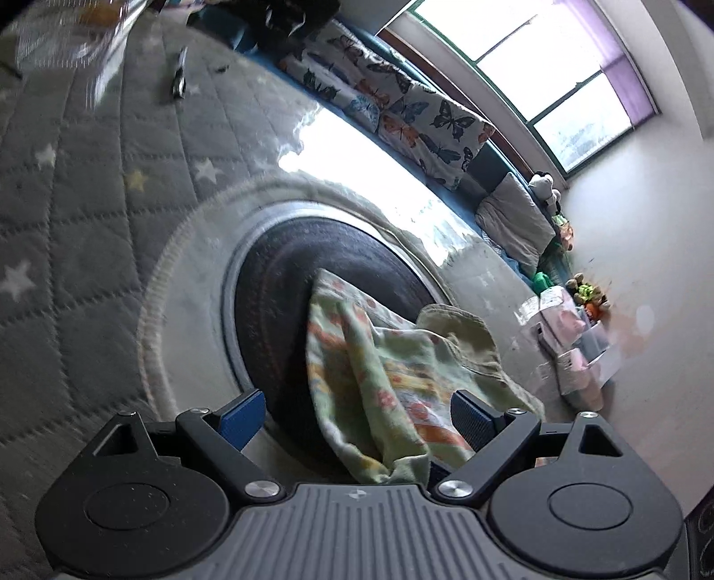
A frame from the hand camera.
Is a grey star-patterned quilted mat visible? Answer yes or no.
Yes.
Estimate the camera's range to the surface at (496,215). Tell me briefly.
From the lens, the surface at (496,215) is about 189.1 centimeters away.
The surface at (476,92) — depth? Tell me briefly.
From the lens, the surface at (476,92) is about 203.4 centimeters away.
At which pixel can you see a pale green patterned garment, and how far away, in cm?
(384,375), 19.3 centimeters
